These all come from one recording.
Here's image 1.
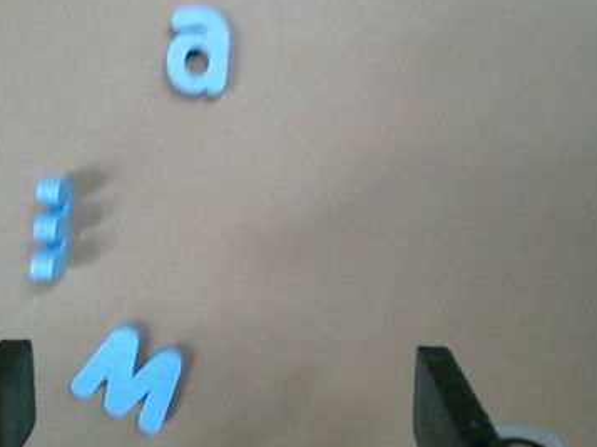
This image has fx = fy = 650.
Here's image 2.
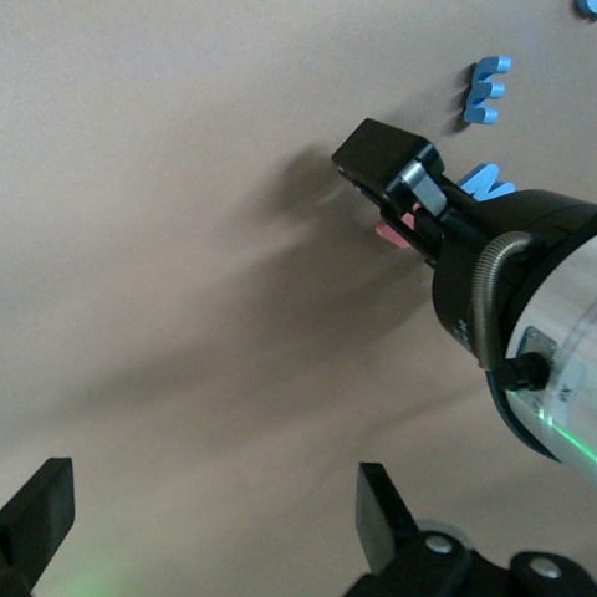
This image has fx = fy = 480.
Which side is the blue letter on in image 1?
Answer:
left
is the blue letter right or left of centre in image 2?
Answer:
right
